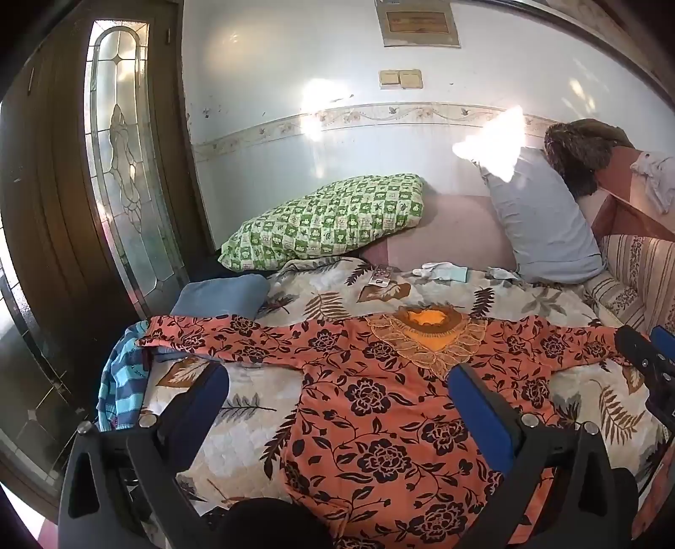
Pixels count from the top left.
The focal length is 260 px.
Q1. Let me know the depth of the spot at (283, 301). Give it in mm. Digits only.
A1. 727

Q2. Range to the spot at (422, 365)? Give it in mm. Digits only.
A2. 462

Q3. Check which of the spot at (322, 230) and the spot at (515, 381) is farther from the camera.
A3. spot at (322, 230)

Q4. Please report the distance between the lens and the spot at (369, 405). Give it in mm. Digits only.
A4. 402

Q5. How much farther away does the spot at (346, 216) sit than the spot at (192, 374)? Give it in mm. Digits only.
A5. 281

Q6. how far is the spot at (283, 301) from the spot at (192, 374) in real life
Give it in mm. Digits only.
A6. 330

